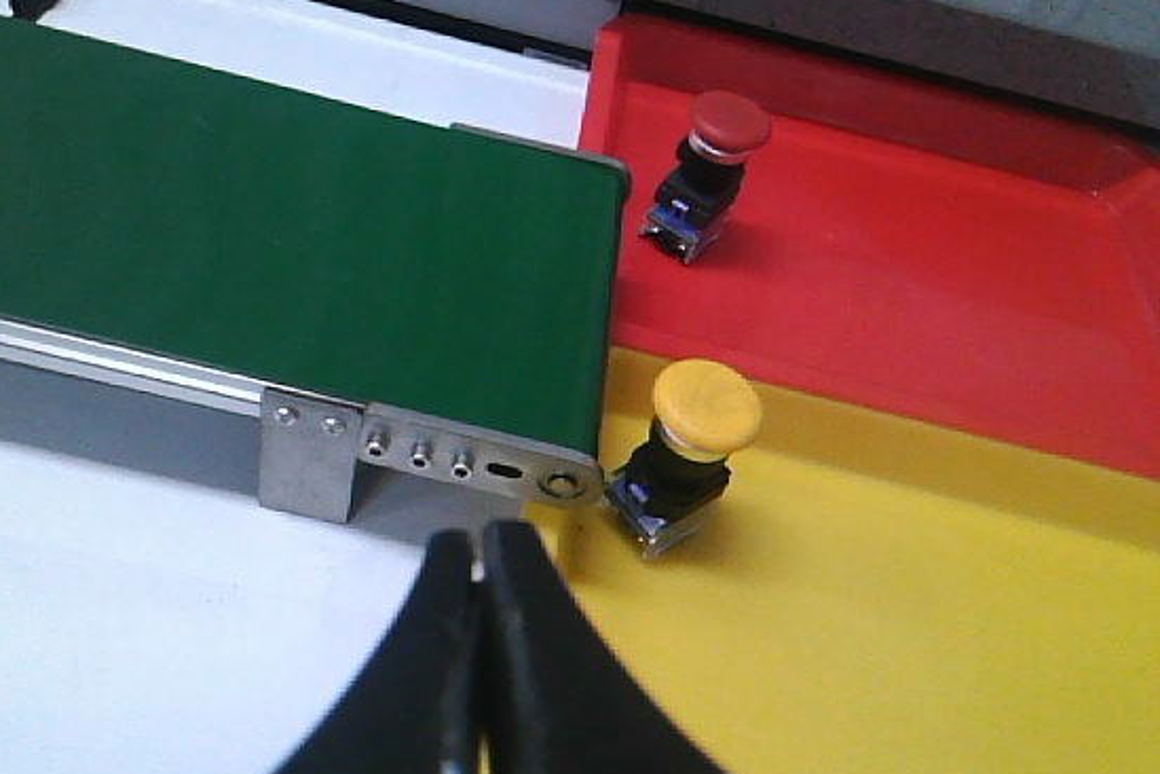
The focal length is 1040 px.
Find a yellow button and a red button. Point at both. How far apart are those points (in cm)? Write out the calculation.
Yellow button: at (706, 402), depth ≈ 34.9 cm
Red button: at (730, 121), depth ≈ 45.7 cm
Offset in the image plane ≈ 12.0 cm
Depth offset = 45.7 - 34.9 = 10.8 cm
Total distance = √(offset in the image plane² + depth offset²) = √(12.0² + 10.8²) = 16.1 cm
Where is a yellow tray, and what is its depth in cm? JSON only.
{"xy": [903, 633], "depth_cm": 39.0}
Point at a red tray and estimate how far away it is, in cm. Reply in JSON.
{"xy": [937, 254], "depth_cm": 54.1}
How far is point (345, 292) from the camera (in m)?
0.364
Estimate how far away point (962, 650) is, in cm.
38.9
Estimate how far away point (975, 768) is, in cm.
35.9
